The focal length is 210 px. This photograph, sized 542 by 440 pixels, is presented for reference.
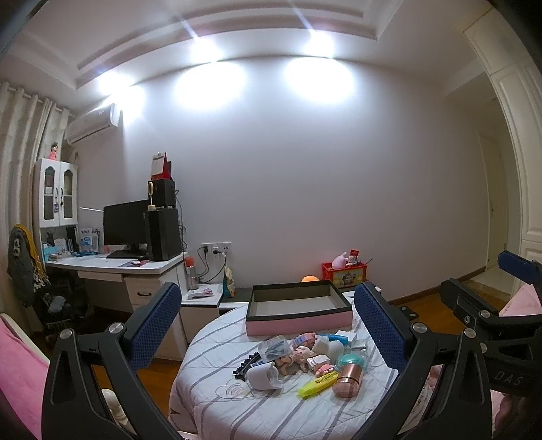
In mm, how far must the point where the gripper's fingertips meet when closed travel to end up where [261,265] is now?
1559

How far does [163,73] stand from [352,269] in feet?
8.431

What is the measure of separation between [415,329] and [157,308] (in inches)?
4.72

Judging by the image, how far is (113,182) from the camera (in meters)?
1.622

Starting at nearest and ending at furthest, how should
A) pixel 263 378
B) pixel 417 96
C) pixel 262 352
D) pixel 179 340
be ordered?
pixel 263 378 → pixel 262 352 → pixel 179 340 → pixel 417 96

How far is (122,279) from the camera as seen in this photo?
3.620ft

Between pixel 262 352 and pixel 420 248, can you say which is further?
pixel 420 248

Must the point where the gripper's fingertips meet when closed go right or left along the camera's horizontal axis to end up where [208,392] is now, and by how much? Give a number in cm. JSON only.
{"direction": "left", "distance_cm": 10.2}

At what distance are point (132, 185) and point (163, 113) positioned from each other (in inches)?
28.76

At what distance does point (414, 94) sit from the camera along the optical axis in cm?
159.5

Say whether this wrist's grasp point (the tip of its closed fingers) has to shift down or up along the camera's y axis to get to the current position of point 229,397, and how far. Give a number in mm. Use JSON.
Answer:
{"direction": "down", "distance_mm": 268}

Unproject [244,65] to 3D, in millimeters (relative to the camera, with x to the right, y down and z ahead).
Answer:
(-210, -1508, 1578)

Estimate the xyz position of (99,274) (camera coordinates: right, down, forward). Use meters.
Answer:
(-1.176, 0.364, 1.095)

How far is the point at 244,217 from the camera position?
1.640 metres

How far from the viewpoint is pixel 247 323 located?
480 millimetres

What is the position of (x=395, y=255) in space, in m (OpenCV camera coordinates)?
(1.213, 0.305, 1.680)

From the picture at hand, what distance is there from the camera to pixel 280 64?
5.185 feet

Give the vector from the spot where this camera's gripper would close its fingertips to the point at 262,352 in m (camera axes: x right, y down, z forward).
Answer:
(-0.006, 0.218, 0.221)

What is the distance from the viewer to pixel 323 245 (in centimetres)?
166.1

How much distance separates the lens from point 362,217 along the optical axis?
165.9 cm

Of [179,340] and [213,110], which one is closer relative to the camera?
[179,340]

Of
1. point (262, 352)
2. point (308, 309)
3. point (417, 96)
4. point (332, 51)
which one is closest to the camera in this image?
point (262, 352)

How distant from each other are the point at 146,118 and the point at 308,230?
6.048ft

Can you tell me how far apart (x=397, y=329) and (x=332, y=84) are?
2.128 m

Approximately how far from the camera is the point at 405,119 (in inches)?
63.65

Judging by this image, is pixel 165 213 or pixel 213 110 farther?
pixel 213 110

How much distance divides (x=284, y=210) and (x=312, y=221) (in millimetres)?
246
